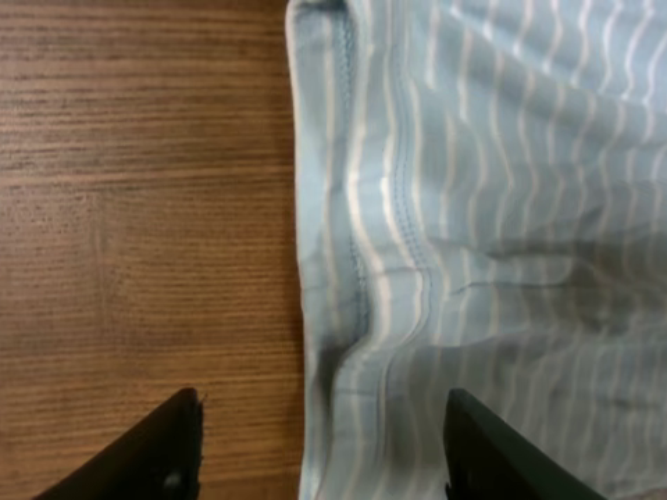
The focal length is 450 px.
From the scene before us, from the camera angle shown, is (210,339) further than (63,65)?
Yes

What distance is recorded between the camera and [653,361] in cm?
18.1

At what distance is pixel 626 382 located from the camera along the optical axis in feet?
0.59

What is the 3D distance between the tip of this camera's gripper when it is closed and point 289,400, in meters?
0.07

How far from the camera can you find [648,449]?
19.2 centimetres

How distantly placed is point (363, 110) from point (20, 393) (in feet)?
0.45

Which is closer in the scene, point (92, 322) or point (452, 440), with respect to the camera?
point (452, 440)

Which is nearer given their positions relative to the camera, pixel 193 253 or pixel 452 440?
pixel 452 440

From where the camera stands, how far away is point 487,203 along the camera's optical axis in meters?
0.15

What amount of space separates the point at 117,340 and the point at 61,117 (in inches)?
2.67

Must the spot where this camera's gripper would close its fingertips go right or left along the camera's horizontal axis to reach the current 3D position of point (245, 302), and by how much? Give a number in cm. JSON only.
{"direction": "left", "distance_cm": 2.6}

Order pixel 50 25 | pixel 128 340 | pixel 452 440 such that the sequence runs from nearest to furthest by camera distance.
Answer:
pixel 452 440
pixel 50 25
pixel 128 340

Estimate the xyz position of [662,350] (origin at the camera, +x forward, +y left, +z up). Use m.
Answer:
(0.181, -0.132, -0.040)

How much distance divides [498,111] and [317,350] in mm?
98

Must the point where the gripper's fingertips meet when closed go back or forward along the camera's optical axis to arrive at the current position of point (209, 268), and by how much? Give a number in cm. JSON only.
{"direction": "forward", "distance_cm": 4.5}

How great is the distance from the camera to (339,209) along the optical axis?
14.3 cm

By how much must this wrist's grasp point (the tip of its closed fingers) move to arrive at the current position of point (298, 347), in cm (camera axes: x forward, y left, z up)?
(5.6, 1.0, 0.1)

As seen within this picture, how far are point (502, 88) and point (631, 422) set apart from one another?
14.8cm

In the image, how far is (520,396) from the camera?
17.3 centimetres

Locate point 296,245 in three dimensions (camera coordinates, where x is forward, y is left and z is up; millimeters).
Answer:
(143, 12, 2)

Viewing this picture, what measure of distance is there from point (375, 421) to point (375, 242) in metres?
0.07

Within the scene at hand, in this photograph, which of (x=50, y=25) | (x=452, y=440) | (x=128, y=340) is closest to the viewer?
(x=452, y=440)

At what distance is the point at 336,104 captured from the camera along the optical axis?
13.5cm

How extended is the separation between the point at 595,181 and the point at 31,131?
0.585 ft

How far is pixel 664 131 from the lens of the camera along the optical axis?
6.21 inches

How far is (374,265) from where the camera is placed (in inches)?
5.90

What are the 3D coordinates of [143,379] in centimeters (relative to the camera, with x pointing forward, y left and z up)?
(14.5, 6.1, -4.2)
